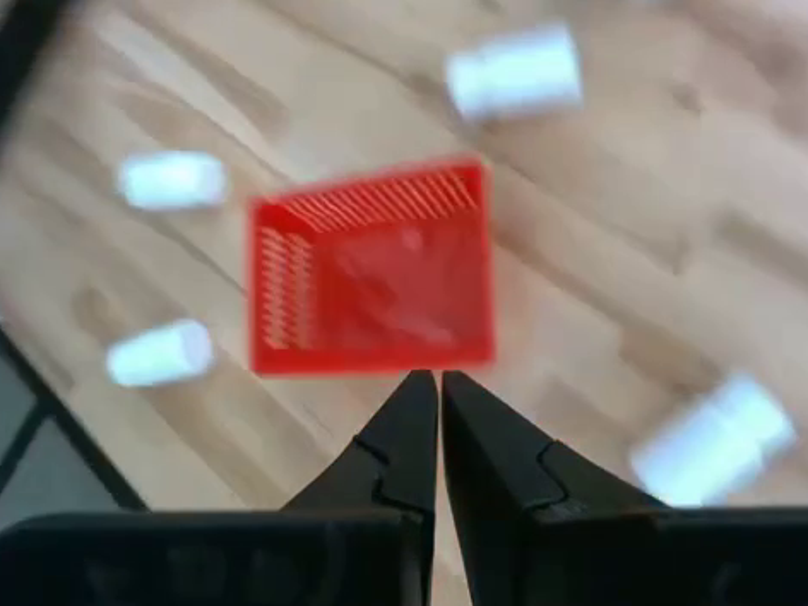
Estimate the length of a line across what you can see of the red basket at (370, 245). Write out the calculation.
Physical span: about 14.8 cm
Opposite edges: (250, 274), (488, 262)
Span in pixels = sqrt((488 - 250)^2 + (274 - 262)^2) = 238 px
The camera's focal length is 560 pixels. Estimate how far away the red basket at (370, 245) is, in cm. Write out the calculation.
Distance from the camera = focal length * physical span / span in pixels = 560 * 14.8 / 238 = 34.8 cm
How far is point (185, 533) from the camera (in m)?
0.04
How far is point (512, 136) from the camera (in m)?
0.35
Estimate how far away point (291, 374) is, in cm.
33.2
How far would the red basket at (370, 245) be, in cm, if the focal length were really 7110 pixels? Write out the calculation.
Distance from the camera = focal length * physical span / span in pixels = 7110 * 14.8 / 238 = 442.1 cm
